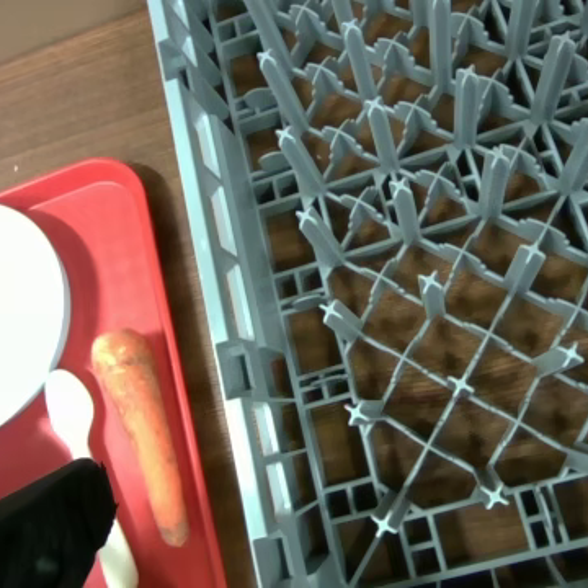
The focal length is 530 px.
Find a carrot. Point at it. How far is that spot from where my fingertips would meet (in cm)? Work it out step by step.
Where the fingertips would meet: at (354, 487), depth ≈ 9.5 cm
Carrot: at (123, 358), depth ≈ 34.4 cm
Forward = object depth − fingertip depth = 34.4 − 9.5 = 24.9 cm
Right of the fingertips ≈ -15.1 cm
Down from the fingertips ≈ 0.8 cm
Total distance = √(forward² + right² + down²) = √(24.9² + (-15.1)² + 0.8²) = 29.1 cm
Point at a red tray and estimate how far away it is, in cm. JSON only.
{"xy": [84, 203], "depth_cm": 41.6}
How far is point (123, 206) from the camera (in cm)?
40.8
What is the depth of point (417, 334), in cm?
33.9
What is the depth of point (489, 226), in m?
0.349
